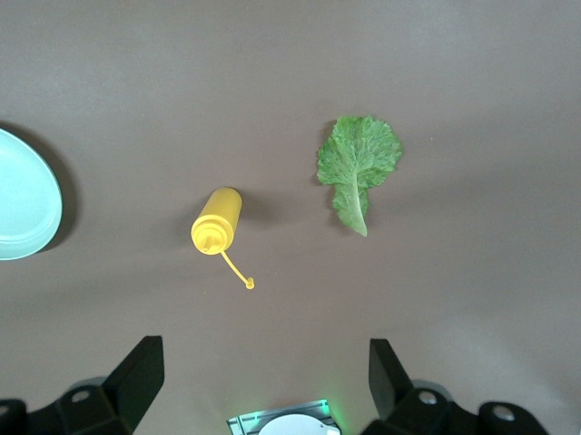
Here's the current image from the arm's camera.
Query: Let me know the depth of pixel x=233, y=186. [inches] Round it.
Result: 20 inches.
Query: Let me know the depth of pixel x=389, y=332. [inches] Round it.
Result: 25 inches.
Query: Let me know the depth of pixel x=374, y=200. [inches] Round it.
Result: 21 inches.
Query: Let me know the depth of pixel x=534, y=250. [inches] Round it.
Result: 23 inches.
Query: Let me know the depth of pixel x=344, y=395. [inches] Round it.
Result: 26 inches.
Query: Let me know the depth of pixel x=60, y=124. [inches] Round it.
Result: 19 inches.
